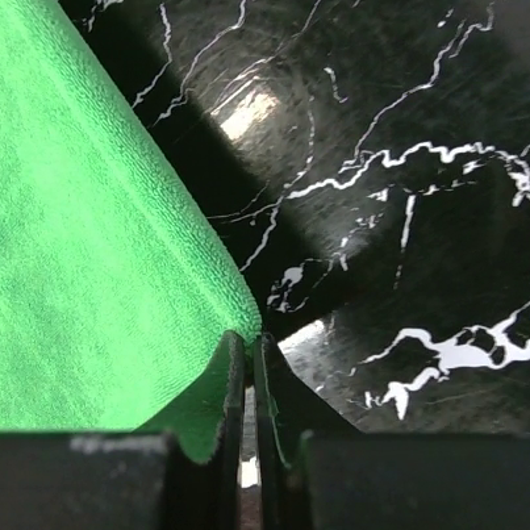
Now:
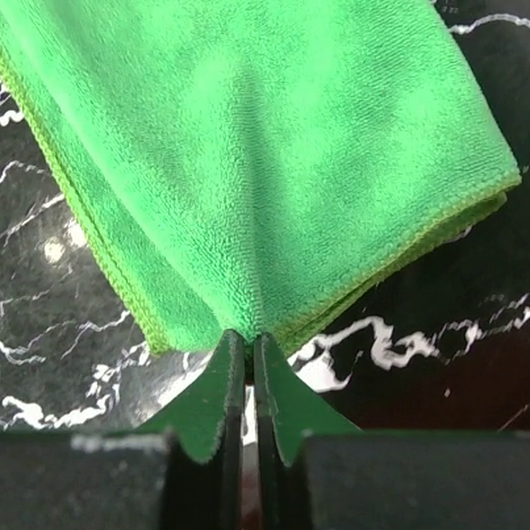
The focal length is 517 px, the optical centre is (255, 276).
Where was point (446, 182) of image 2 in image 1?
hidden
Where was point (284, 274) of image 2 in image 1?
out of view
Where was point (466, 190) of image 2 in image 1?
hidden
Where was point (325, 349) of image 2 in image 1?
out of view
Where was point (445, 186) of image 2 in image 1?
hidden
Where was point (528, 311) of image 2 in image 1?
out of view
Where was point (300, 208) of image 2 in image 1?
out of view
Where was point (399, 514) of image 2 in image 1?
on the gripper
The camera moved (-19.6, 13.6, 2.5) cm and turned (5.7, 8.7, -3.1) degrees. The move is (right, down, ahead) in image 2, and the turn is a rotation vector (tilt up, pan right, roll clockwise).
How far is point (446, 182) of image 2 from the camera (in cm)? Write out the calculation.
Same point in image 1: hidden, so can't triangulate
Estimated depth ≈ 16.9 cm
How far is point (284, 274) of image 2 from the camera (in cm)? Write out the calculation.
Same point in image 1: out of view, so can't triangulate
Estimated depth ≈ 16.8 cm
